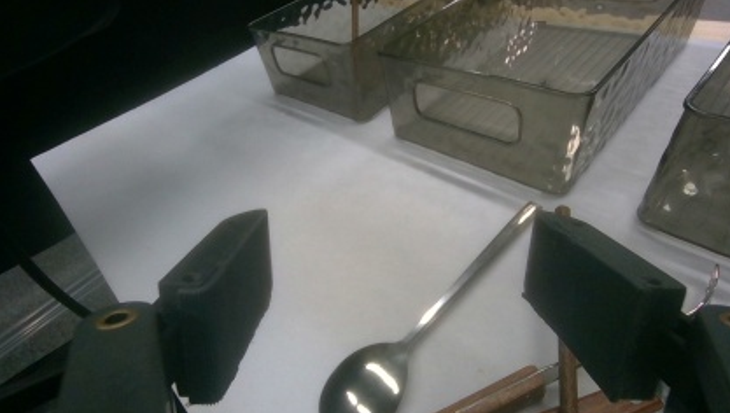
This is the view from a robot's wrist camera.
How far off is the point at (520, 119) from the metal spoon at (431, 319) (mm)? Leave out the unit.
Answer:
130
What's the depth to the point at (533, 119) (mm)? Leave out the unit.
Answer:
225
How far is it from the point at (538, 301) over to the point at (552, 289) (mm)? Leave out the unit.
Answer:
7
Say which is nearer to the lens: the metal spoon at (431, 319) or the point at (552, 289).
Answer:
point at (552, 289)
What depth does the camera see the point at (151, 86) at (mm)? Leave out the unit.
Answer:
1051
